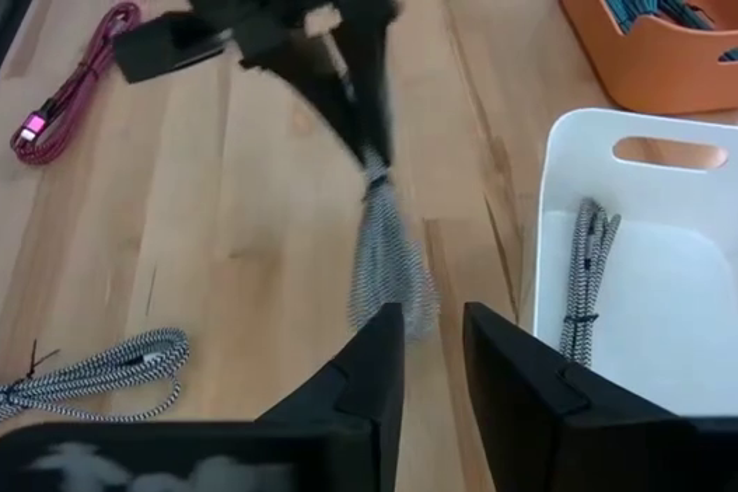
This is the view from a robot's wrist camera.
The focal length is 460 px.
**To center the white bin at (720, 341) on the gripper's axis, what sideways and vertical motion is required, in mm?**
Right by 161 mm and down by 76 mm

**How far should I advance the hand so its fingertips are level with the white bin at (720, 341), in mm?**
About 116 mm

